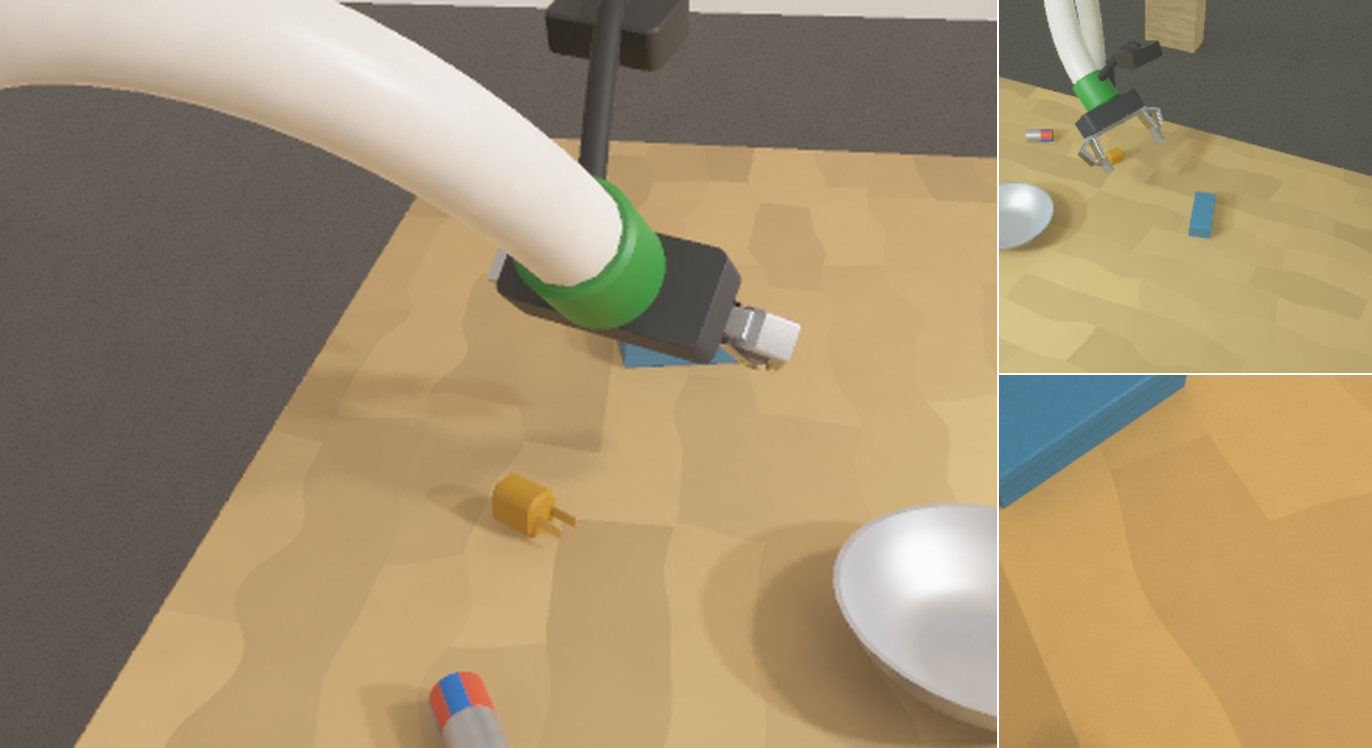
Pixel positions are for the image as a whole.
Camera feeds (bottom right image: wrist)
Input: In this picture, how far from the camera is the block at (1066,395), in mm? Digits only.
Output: 247
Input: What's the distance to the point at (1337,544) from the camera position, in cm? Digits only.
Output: 26.8
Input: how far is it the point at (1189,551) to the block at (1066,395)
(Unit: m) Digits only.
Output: 0.072
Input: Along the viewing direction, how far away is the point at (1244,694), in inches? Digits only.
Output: 9.7
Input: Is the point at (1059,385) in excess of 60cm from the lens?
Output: No
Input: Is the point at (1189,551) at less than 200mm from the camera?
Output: No
